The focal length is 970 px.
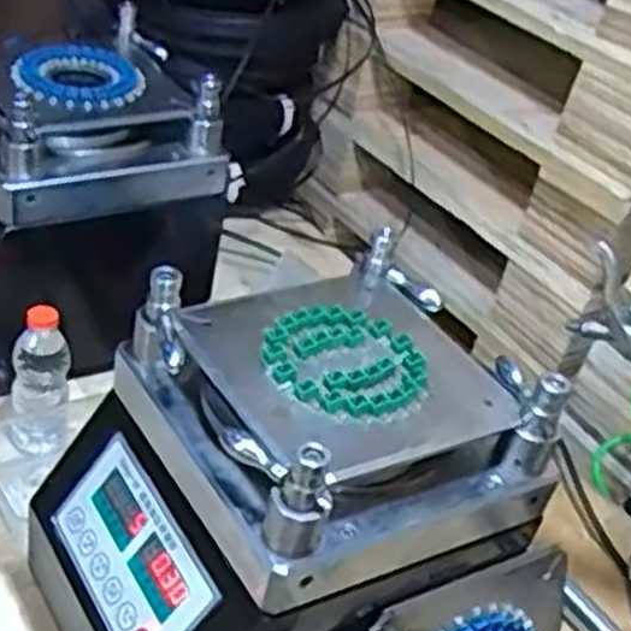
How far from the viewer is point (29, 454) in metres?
0.864

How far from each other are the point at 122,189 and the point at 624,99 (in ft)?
1.725

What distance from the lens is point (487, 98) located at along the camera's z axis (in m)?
1.217

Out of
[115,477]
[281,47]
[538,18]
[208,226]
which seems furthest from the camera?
[281,47]

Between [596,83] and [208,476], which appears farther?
[596,83]

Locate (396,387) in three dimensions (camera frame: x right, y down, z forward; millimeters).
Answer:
(49, 45, 604)

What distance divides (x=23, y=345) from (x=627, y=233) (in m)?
0.635

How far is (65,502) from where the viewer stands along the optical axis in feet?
2.169

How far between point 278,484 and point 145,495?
0.143 m

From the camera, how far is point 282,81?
1.265 m

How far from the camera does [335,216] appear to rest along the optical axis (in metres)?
1.491

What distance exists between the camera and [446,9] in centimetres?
140.5

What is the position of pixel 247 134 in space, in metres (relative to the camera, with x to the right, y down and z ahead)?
(-0.087, -0.223, 1.235)

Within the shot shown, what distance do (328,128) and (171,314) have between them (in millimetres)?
822

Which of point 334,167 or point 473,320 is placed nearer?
point 473,320

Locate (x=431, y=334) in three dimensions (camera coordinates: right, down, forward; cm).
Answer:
(7.9, 1.4, 68.1)

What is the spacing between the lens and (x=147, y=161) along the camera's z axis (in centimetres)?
87.7

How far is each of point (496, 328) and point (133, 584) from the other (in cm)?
75.8

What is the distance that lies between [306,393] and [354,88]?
874mm

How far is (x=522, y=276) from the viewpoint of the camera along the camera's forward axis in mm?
1229

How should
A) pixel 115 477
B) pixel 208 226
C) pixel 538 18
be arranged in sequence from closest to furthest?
pixel 115 477 → pixel 208 226 → pixel 538 18

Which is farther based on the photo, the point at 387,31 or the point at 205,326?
the point at 387,31

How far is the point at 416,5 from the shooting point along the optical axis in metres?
1.404
